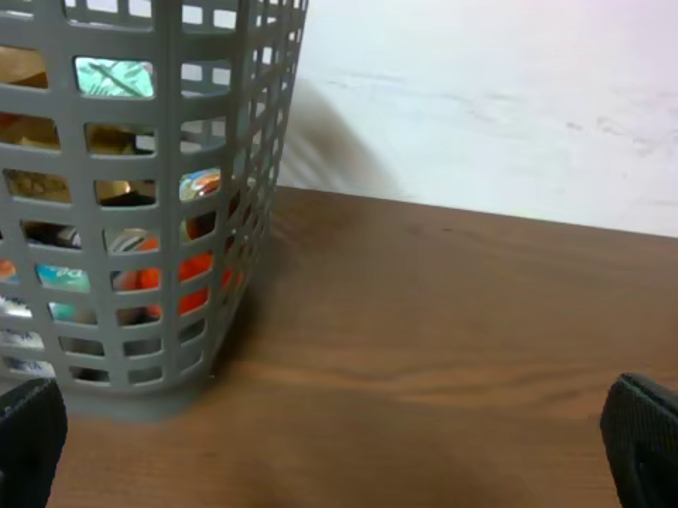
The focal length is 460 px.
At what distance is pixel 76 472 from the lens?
0.833 ft

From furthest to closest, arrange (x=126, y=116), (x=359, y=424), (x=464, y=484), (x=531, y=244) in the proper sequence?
1. (x=531, y=244)
2. (x=359, y=424)
3. (x=464, y=484)
4. (x=126, y=116)

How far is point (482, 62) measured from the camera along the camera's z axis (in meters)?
0.538

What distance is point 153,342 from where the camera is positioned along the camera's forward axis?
24.4cm

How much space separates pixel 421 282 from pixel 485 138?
9.34 inches

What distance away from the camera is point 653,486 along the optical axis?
8.2 cm

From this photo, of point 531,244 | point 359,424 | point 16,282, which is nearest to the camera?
point 16,282

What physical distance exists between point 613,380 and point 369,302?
0.697 ft

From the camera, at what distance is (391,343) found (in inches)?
15.03

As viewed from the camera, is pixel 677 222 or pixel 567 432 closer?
pixel 567 432

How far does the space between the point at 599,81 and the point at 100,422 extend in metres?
0.611

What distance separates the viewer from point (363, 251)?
19.94 inches

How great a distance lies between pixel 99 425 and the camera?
281 mm

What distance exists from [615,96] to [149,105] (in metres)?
0.574

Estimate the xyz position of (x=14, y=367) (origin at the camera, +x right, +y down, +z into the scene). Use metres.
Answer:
(-0.191, 0.067, 0.266)

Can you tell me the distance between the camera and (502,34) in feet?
1.711

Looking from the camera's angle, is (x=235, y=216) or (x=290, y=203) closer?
(x=235, y=216)

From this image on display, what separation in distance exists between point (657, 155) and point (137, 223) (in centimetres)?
64.0

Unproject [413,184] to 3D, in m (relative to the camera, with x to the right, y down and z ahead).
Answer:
(0.101, -0.095, 0.625)

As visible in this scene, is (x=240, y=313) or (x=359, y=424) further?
(x=240, y=313)

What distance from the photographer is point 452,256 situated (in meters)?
0.521

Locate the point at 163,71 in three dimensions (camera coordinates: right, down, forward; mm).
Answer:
(-61, -63, 157)

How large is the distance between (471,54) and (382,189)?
200mm
